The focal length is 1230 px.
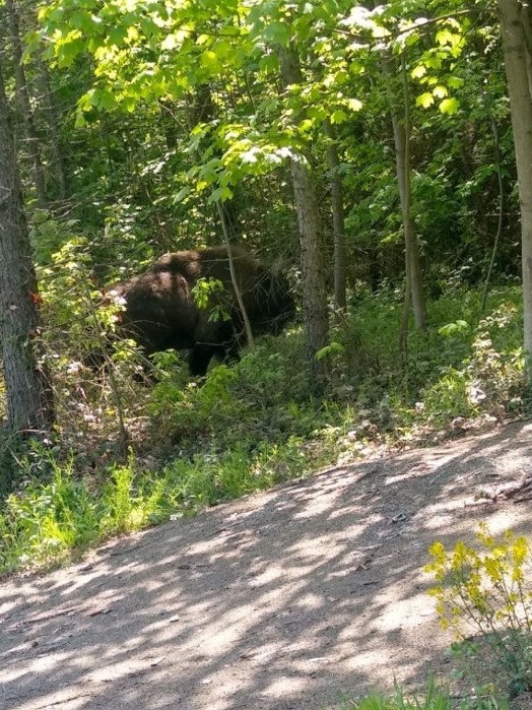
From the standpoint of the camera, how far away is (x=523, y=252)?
1046cm

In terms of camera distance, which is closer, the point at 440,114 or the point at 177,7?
the point at 177,7

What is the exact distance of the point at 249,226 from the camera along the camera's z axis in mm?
18953

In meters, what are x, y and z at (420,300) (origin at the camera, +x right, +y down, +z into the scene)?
(1.89, -0.67, 14.94)

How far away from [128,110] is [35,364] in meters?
4.32

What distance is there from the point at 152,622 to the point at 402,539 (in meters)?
1.70

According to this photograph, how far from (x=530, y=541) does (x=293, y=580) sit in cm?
164

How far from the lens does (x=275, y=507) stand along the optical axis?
32.1 ft

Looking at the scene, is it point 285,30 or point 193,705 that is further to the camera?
point 285,30

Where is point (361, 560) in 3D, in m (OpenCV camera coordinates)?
(0.60, 1.29, 7.72)

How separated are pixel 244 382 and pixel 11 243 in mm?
3025

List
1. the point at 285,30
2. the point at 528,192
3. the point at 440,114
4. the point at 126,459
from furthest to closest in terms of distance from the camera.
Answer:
the point at 440,114 → the point at 126,459 → the point at 528,192 → the point at 285,30

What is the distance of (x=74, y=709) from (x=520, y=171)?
5907mm

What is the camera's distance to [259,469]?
11222mm

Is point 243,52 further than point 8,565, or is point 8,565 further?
point 8,565

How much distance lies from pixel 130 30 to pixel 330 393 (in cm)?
529

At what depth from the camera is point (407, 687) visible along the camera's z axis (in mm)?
5398

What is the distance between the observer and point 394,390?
40.4 feet

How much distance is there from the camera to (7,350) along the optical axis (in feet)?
44.7

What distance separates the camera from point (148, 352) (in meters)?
16.3

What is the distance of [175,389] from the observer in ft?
45.2

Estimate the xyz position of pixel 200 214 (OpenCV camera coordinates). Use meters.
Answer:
(-1.06, -2.26, 19.83)

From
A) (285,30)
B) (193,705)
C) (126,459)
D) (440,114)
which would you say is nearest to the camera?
(193,705)
